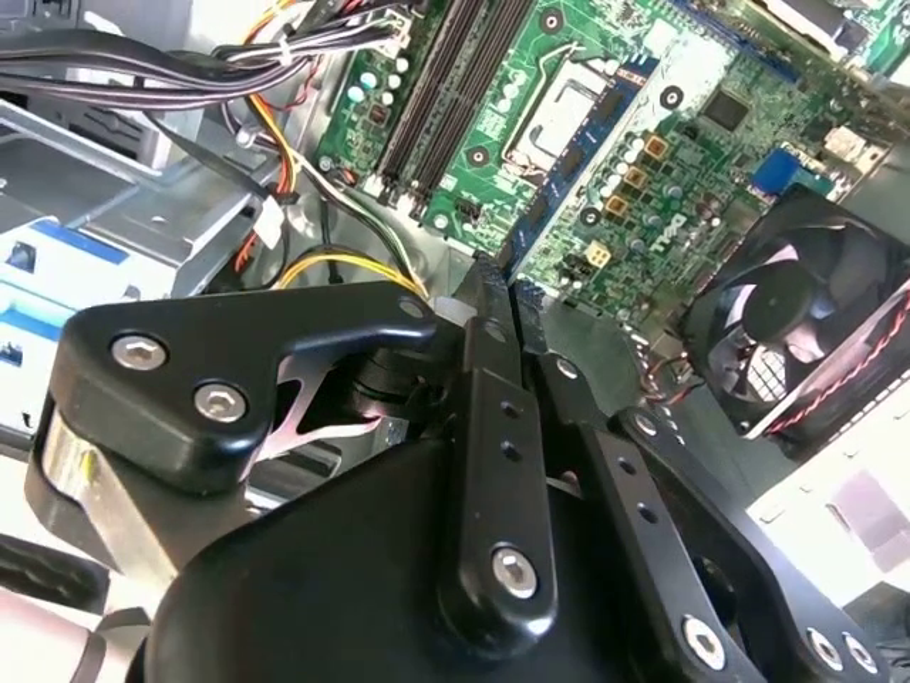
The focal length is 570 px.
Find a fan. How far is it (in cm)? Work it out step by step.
Position in the image: (814, 271)
Endpoints: (721, 402), (864, 223)
Span in pixels = √((864 - 721)² + (402 - 223)²) = 229 px
Real span ≈ 9.2 cm
Depth = focal length × real span / span in pixels = 570 × 9.2 / 229 = 22.9 cm
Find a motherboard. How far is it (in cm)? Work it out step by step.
Position in the image: (731, 110)
Endpoints: (322, 166), (875, 166)
Span in pixels = 875 - 322 = 553 px
Real span ≈ 28.6 cm
Depth = focal length × real span / span in pixels = 570 × 28.6 / 553 = 29.5 cm
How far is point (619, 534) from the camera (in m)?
0.08
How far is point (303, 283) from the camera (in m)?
0.36
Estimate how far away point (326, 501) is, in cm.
7.0
